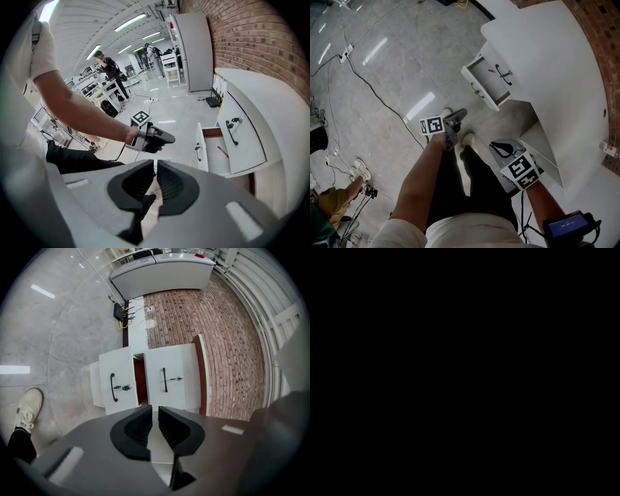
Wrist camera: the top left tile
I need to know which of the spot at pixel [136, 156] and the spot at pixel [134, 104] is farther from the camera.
spot at pixel [134, 104]
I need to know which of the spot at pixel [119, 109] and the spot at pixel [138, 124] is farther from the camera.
spot at pixel [119, 109]
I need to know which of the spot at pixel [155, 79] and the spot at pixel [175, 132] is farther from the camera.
spot at pixel [155, 79]
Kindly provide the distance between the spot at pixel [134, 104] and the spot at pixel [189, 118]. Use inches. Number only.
57.8
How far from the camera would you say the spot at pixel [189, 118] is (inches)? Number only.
40.2
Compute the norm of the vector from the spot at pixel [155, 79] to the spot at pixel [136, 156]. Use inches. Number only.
127.0
